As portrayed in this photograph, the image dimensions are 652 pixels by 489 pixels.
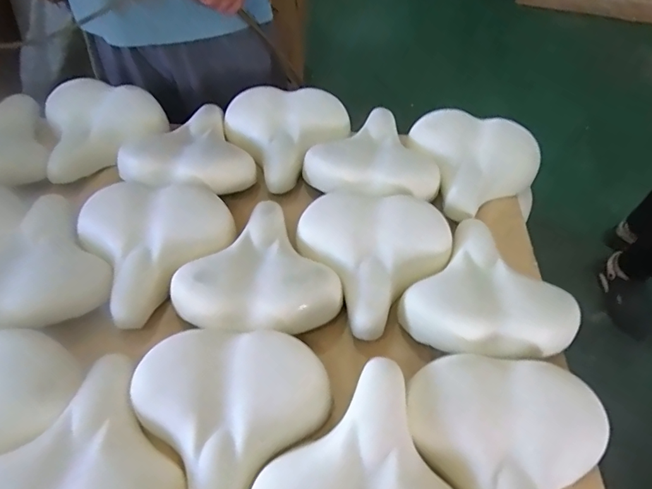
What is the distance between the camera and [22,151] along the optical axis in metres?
0.964

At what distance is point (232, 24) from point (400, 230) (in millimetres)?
598

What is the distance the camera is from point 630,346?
1.432m

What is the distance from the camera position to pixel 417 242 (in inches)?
29.66

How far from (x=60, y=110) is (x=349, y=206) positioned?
24.19 inches

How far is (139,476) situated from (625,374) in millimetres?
1424

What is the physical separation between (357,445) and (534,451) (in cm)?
21.0

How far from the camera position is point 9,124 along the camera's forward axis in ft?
3.066

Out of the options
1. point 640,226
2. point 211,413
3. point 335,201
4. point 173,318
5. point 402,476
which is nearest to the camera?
point 402,476

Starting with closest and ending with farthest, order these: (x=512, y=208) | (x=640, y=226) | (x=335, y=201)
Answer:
1. (x=335, y=201)
2. (x=512, y=208)
3. (x=640, y=226)

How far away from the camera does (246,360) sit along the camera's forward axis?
1.972 feet

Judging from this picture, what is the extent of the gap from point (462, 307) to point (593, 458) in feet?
0.766

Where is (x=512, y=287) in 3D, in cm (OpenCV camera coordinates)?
(26.6, 6.2, 68.3)

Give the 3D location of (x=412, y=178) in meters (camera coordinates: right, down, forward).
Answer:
(0.154, -0.118, 0.856)

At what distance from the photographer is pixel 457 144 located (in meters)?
0.944

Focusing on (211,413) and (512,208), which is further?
(512,208)

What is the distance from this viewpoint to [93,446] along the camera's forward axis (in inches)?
21.82

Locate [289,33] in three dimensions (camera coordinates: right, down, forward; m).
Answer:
(-0.146, -0.833, 1.896)

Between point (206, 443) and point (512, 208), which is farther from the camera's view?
point (512, 208)

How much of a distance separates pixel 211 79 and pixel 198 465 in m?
0.775

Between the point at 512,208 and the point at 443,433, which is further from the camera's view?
the point at 512,208

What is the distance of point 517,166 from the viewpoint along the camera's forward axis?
91.3 cm

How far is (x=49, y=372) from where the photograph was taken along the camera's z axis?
1.981ft
